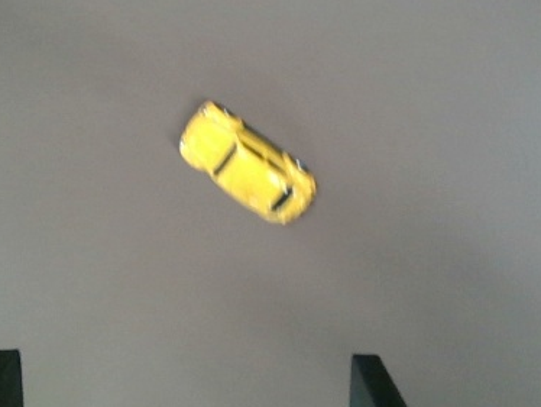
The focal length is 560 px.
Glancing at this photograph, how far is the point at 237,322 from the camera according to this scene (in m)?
0.47

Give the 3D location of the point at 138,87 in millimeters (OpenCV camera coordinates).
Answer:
(-100, -88, 413)

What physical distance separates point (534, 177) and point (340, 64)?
0.515 feet

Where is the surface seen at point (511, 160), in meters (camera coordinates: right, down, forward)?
(0.168, -0.031, 0.402)

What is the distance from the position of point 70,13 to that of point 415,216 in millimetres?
298

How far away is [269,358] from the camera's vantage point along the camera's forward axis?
0.48 m

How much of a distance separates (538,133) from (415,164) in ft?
0.27

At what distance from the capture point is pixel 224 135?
0.40m

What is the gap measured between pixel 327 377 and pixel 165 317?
14.3cm

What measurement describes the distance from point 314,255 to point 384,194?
7.2 centimetres

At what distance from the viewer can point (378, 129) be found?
1.329 feet

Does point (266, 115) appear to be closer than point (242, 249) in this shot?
Yes

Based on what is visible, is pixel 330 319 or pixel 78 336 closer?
pixel 330 319

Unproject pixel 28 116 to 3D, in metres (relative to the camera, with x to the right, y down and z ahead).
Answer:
(-0.194, -0.069, 0.429)

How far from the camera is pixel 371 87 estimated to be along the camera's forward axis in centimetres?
39.6

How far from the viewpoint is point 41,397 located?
52.0 centimetres

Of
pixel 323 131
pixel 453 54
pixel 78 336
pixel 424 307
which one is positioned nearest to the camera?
pixel 453 54

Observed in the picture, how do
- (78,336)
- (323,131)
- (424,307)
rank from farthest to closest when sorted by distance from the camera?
(78,336), (424,307), (323,131)

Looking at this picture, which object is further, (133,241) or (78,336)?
(78,336)

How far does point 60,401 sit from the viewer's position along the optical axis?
0.52m

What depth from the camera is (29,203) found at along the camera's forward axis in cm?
45.5

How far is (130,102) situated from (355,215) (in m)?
0.19

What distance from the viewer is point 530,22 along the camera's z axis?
369 millimetres
